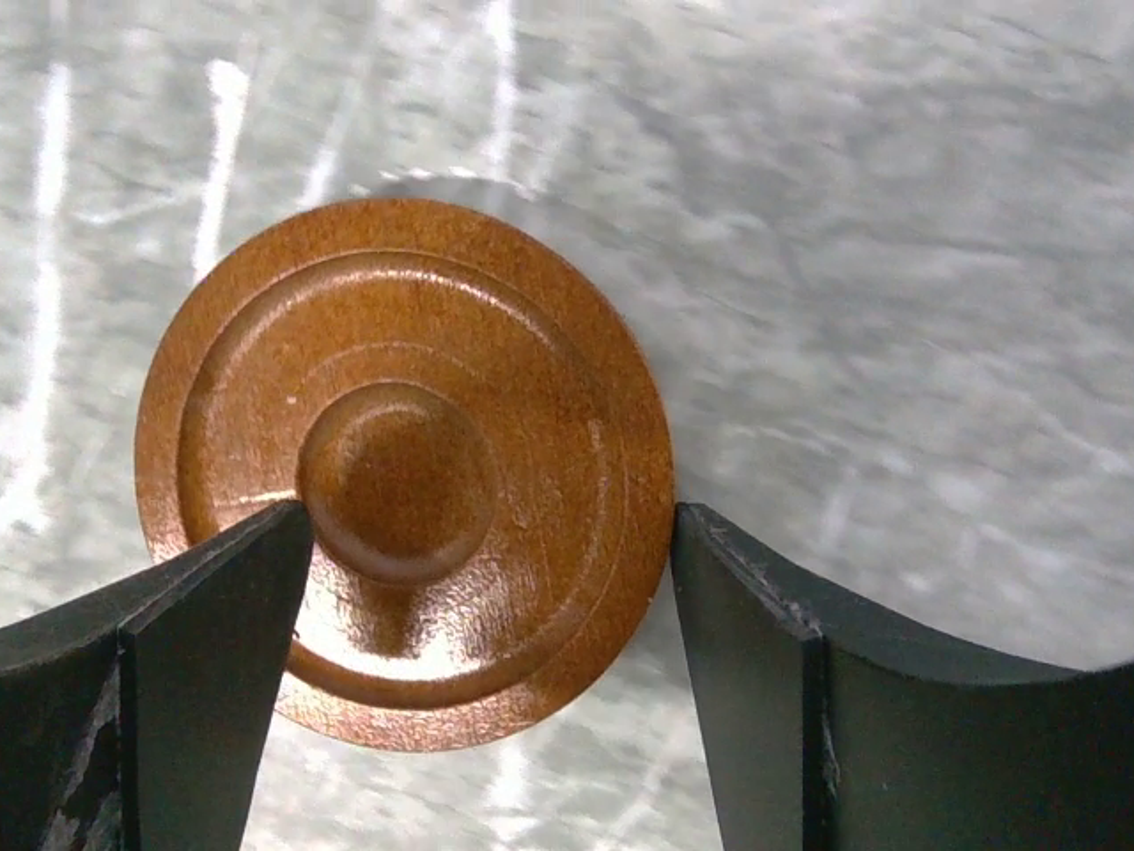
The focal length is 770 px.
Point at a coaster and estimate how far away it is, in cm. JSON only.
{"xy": [397, 380], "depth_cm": 15.2}
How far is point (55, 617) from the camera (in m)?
0.089
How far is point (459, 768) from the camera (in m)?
0.167
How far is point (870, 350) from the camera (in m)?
0.145
